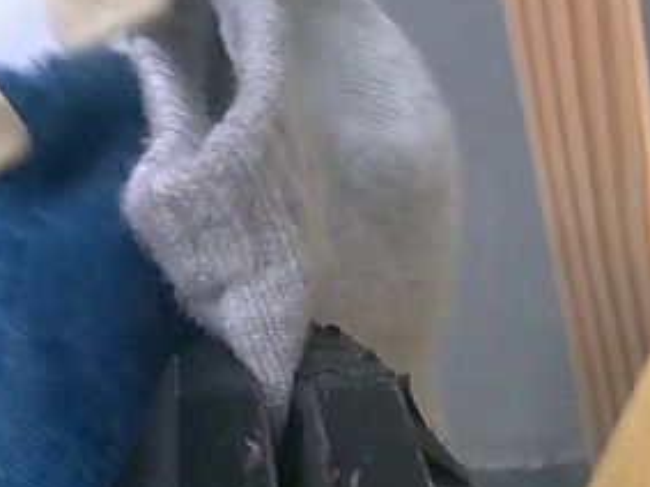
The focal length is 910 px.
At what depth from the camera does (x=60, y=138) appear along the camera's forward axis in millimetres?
91

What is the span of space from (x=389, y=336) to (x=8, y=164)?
0.046m

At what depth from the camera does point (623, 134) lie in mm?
351

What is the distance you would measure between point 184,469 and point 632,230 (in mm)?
330

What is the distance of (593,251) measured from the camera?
0.380 meters

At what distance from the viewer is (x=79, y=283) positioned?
87 mm

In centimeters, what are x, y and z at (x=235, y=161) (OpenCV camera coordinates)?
(-0.8, -0.7, 8.4)

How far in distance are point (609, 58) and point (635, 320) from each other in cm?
11.0

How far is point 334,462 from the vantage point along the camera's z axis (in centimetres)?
6.9

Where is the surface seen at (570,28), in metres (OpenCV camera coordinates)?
(0.084, -0.074, 0.337)

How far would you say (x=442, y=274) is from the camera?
0.110 meters

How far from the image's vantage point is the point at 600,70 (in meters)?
0.342

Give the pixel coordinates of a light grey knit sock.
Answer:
(320, 178)

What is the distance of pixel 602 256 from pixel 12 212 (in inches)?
12.74

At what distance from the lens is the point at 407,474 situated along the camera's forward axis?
6.9 centimetres
